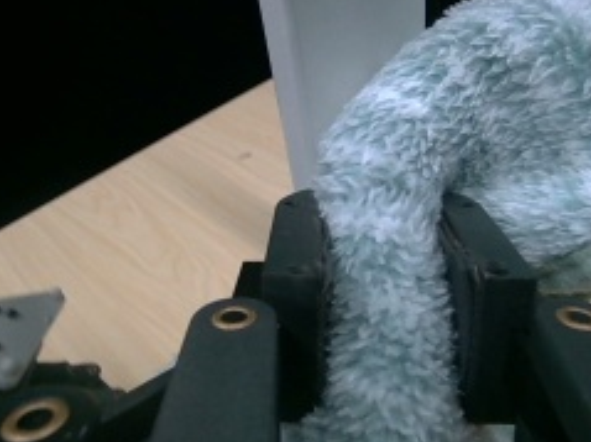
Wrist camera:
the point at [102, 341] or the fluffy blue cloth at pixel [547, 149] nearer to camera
the fluffy blue cloth at pixel [547, 149]

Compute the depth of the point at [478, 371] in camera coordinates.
7.5 centimeters

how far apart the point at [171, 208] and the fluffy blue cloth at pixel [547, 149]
44.4 centimeters

